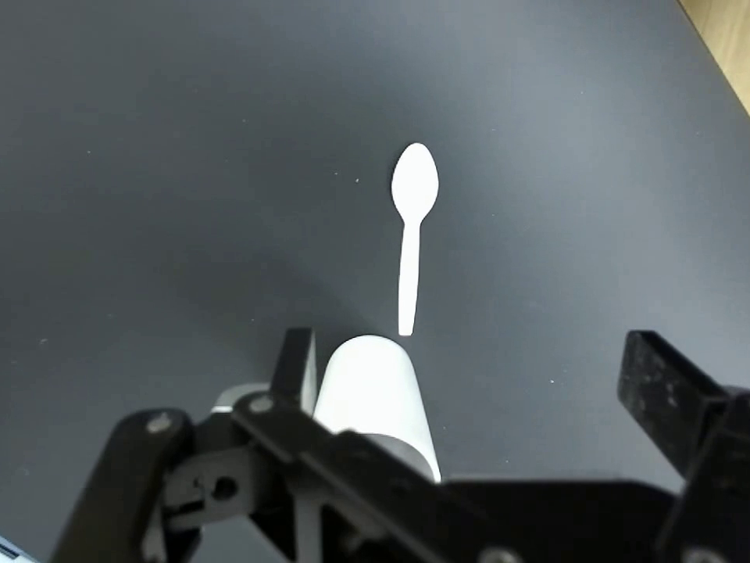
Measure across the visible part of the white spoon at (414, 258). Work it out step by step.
Physical size ≈ 13.2 cm
Edge pixels: (414, 143), (414, 320)
Size in pixels = 320 - 143 = 177 px
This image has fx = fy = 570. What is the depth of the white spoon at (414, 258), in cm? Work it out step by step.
Distance = focal length × physical size / size in pixels = 570 × 13.2 / 177 = 42.5 cm
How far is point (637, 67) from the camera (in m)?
0.368
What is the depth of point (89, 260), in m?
0.425
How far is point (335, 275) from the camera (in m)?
0.427
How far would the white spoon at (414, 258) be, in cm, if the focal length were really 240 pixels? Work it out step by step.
Distance = focal length × physical size / size in pixels = 240 × 13.2 / 177 = 17.9 cm
